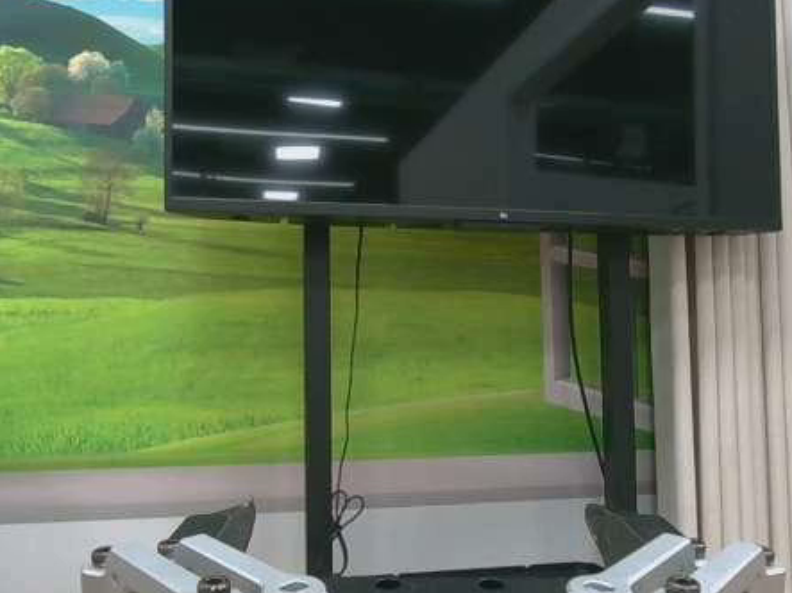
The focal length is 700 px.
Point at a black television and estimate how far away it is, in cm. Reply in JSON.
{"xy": [542, 75], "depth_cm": 104.8}
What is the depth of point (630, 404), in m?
1.190
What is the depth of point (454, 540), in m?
1.247
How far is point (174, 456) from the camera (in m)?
1.181
